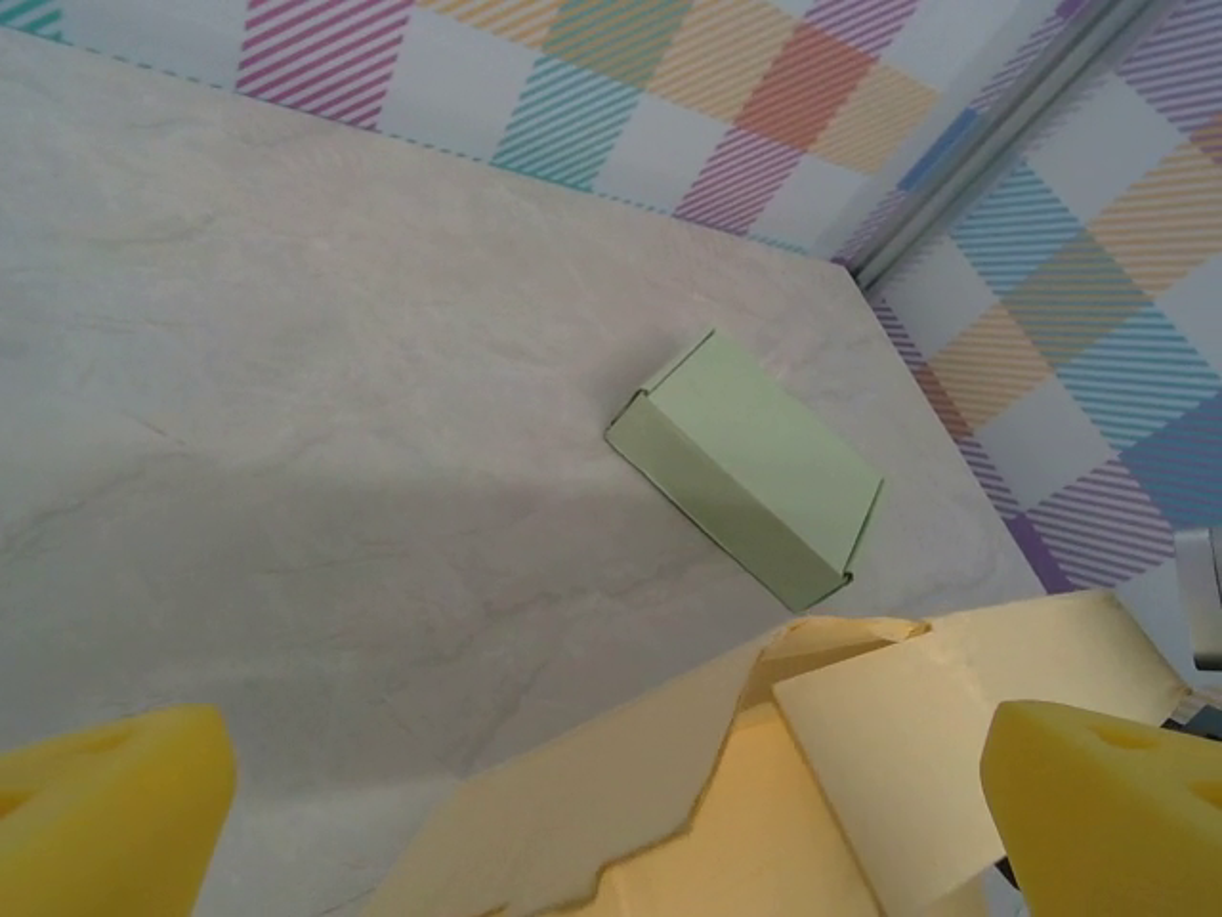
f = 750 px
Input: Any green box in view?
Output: yep
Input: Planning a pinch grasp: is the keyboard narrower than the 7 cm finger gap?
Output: No keyboard in view, so I can't say.
